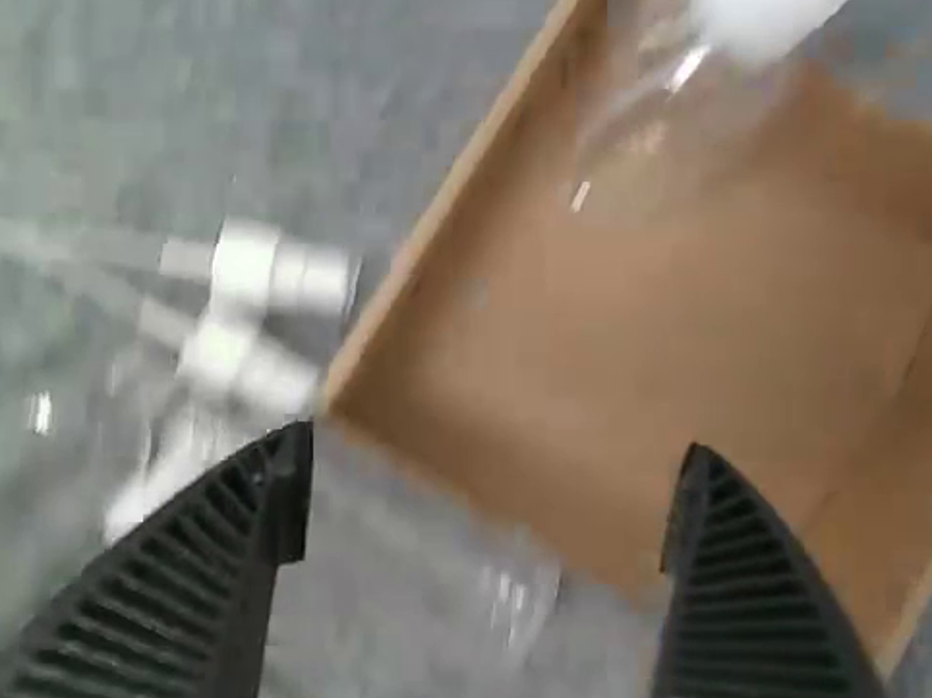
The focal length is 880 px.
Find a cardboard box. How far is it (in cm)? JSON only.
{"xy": [809, 323], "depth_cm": 34.2}
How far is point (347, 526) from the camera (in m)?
0.312
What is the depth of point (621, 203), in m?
0.346
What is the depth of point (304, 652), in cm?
30.4
